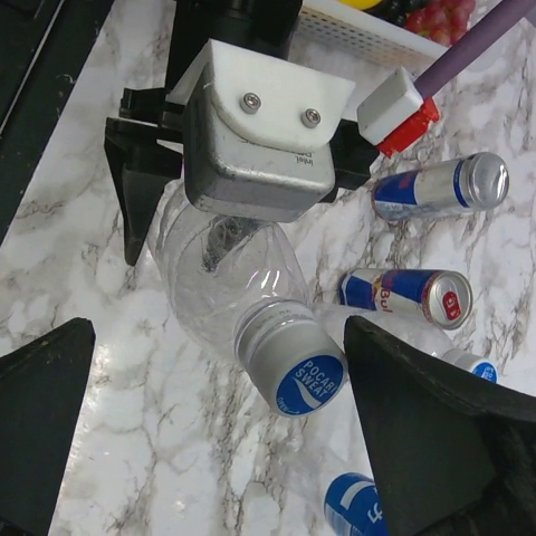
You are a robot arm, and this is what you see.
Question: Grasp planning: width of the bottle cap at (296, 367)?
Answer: Close to 2.8 centimeters.

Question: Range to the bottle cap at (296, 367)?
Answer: The camera is 13.3 centimeters from the bottle cap at (296, 367).

